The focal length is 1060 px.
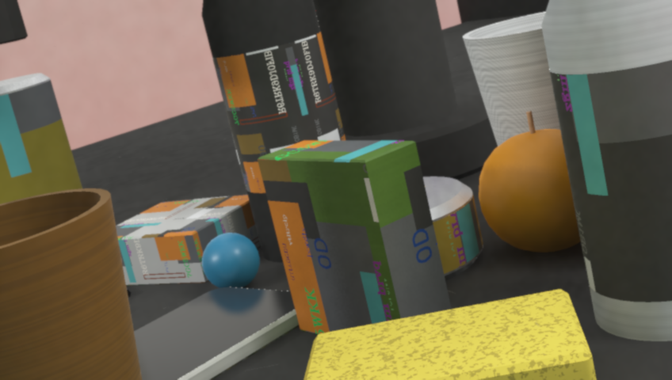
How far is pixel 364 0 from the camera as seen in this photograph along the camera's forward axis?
661mm

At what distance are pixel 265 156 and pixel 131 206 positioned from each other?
0.394 m

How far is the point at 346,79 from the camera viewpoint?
26.94 inches

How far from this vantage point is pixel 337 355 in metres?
0.365

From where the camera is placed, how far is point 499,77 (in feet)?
1.782

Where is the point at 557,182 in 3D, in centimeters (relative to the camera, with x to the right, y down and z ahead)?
(9.7, -0.3, 46.6)

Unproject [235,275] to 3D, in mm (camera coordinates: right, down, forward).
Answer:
(-51, 43, 536)

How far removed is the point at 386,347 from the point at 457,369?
1.44 inches

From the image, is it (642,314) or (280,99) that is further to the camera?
(280,99)

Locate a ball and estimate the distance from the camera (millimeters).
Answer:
(231, 260), 535 millimeters

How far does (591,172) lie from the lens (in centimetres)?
37.3

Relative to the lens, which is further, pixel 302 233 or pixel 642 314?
pixel 302 233

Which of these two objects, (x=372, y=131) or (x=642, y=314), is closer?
(x=642, y=314)

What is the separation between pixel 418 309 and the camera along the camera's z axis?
1.362ft

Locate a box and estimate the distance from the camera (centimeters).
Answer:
(180, 237), 57.3 centimeters

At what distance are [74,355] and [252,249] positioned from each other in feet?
0.792

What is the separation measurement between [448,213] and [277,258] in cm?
13.0

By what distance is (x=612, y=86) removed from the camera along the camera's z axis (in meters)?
0.356

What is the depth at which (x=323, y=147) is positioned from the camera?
17.26 inches
